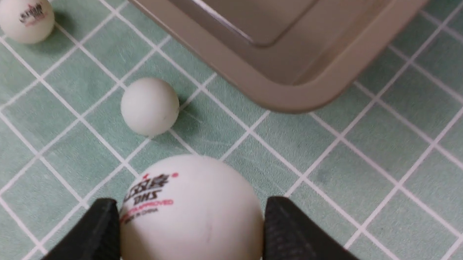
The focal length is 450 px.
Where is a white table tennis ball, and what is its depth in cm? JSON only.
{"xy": [192, 213], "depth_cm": 10.2}
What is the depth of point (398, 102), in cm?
31.4
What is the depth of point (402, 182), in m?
0.296
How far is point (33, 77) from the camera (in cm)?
34.1
